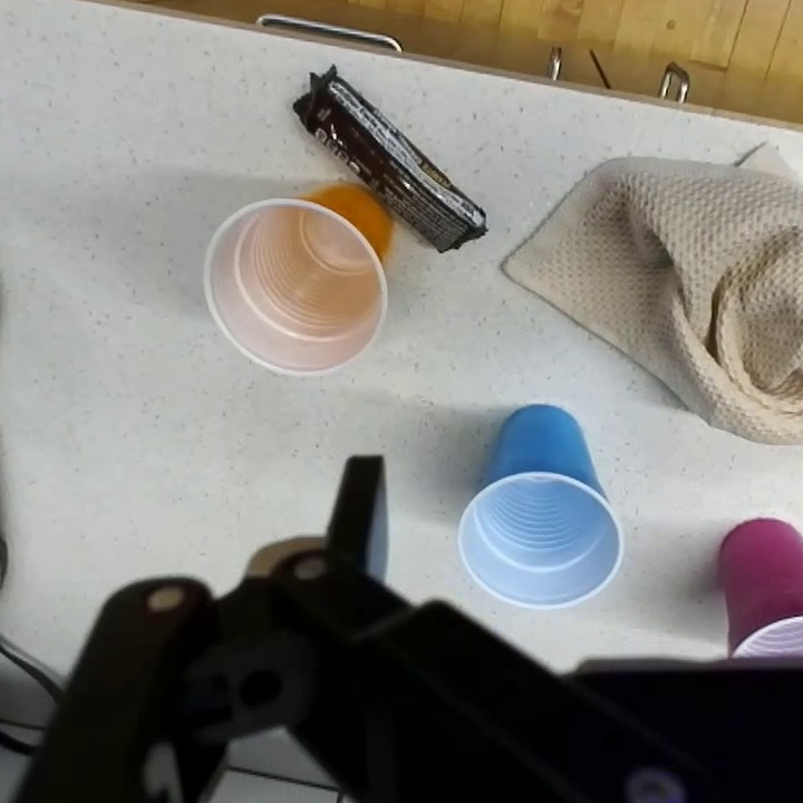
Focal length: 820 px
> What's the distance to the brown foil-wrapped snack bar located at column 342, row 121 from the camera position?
45.3cm
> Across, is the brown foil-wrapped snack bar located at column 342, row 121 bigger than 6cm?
no
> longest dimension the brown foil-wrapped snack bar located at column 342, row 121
12.1cm
